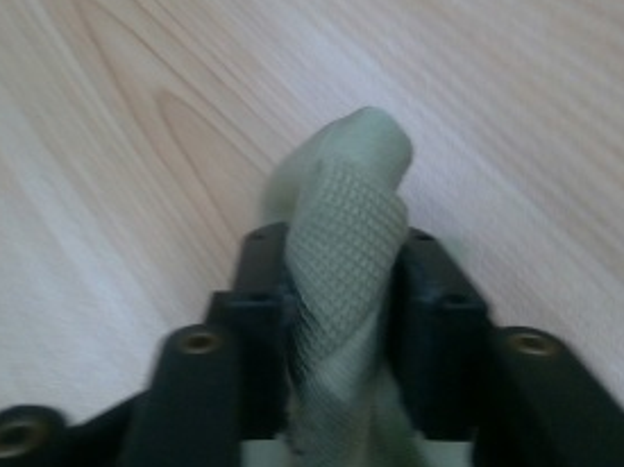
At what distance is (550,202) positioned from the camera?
12.8 centimetres

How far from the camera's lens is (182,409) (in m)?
0.06

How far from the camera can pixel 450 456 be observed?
0.314 ft

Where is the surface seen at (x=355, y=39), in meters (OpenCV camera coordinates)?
(0.012, -0.057, 0.146)

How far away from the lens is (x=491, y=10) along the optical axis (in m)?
0.15

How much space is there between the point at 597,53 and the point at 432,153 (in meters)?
0.06

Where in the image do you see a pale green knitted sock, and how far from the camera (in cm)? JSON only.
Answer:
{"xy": [341, 270], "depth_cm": 8.5}

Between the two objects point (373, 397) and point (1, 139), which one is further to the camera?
point (1, 139)

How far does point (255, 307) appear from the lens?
0.07 meters

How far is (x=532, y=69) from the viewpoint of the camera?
142mm

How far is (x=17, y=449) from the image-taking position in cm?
5.4

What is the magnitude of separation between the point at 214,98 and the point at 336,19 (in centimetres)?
4.4

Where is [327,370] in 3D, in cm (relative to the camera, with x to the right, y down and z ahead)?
(0.3, 2.4, 8.4)

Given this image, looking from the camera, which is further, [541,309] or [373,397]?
[541,309]

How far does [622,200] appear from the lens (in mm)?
128

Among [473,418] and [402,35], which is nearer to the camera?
[473,418]

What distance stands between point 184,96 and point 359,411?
10.0cm

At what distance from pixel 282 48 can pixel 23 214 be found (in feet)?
0.28
